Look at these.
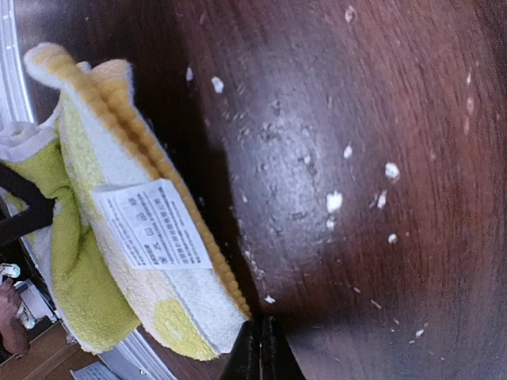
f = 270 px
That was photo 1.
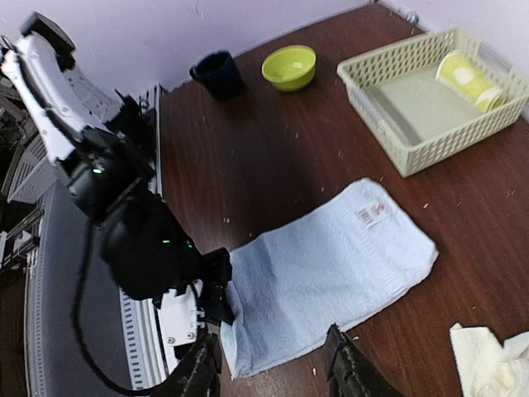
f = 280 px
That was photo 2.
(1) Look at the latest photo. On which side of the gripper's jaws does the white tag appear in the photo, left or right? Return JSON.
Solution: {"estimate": "right"}
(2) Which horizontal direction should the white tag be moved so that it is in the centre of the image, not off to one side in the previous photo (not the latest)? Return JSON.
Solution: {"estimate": "right"}
